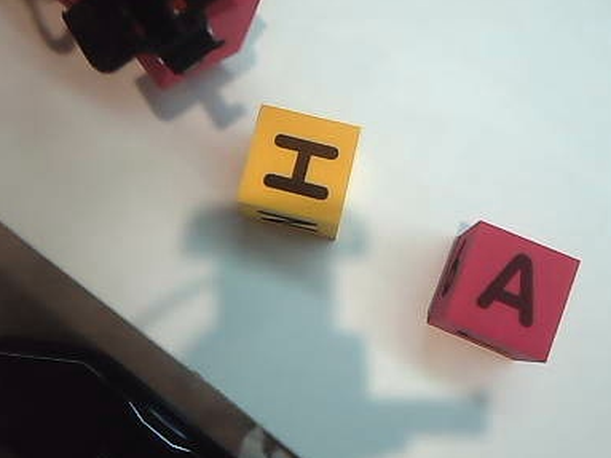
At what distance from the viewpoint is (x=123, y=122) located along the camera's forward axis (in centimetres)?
39.9

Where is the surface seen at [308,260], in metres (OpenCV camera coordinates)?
(0.002, 0.017, 0.388)

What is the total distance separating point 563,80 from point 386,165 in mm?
113

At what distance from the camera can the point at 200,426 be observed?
1.122m

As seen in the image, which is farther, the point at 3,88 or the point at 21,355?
the point at 21,355

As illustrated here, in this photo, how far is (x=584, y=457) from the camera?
37.2cm

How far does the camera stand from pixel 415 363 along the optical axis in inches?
14.94

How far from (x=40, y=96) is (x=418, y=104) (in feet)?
0.682

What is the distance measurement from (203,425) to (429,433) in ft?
2.632

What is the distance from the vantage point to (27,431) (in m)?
1.053

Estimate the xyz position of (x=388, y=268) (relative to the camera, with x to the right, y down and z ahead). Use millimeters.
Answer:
(44, 21, 387)

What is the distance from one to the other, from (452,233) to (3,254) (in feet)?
3.165

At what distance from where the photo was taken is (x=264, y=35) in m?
0.406

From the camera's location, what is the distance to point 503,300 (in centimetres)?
33.2

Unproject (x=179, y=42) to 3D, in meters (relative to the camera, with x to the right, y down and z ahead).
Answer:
(-0.041, -0.061, 0.236)

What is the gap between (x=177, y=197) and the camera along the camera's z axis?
39.3 cm

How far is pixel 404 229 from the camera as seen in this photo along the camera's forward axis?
390 millimetres

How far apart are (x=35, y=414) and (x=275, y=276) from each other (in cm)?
80.0

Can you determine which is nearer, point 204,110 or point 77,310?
point 204,110

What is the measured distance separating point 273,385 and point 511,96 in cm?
20.5
